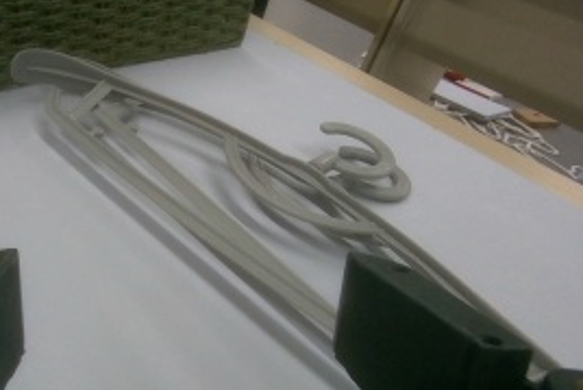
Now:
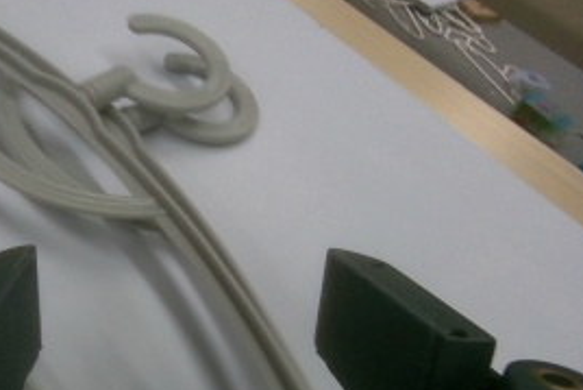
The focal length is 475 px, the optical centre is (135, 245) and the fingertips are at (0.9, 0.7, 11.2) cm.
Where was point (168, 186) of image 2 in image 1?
[376, 218]
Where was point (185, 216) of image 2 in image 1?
[394, 233]
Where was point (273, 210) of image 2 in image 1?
[436, 239]
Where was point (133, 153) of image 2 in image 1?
[349, 199]
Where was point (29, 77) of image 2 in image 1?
[278, 159]
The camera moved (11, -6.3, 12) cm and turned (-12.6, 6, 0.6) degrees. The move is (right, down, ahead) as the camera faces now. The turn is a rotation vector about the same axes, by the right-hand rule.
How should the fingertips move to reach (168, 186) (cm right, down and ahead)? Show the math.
Match in image 1: (376, 218)
Lens distortion: small
With the camera's turn undone = (376, 218) rotated by (12.6, -6, -0.6) degrees = (323, 112)
Parallax in x = 323 − 168 = 155 px
Pixels from centre = 323 − 135 = 188 px
Depth = (focal length × move right − pixels from centre × move ahead) ÷ parallax = (475 × 11 − 188 × 12) ÷ 155 = (5225 − 2256) ÷ 155 = 2969 ÷ 155 = 19.2 cm
Right of the camera = (x − centre x) × depth ÷ focal length = (168 − 135) × 19.2 ÷ 475 = 1.3 cm
Down from the camera = (y − centre y) × depth ÷ focal length = (186 − 245) × 19.2 ÷ 475 = -2.4 cm
Offset = (right, down, depth) − fingertips = (1.3, -2.4, 19.2) − (0.9, 0.7, 11.2) = (0.4, -3.1, 8.0) cm
Between the fingers? no
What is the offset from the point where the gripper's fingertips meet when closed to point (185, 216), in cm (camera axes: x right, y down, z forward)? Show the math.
Match in image 1: (394, 233)
Lens distortion: small
With the camera's turn undone = (394, 233) rotated by (12.6, -6, -0.6) degrees = (339, 127)
Parallax in x = 339 − 185 = 154 px
Pixels from centre = 339 − 135 = 204 px
Depth = (focal length × move right − pixels from centre × move ahead) ÷ parallax = (475 × 11 − 204 × 12) ÷ 154 = (5225 − 2448) ÷ 154 = 2777 ÷ 154 = 18.0 cm
Right of the camera = (x − centre x) × depth ÷ focal length = (185 − 135) × 18.0 ÷ 475 = 1.9 cm
Down from the camera = (y − centre y) × depth ÷ focal length = (216 − 245) × 18.0 ÷ 475 = -1.1 cm
Offset = (right, down, depth) − fingertips = (1.9, -1.1, 18.0) − (0.9, 0.7, 11.2) = (1.0, -1.8, 6.8) cm
Between the fingers? no
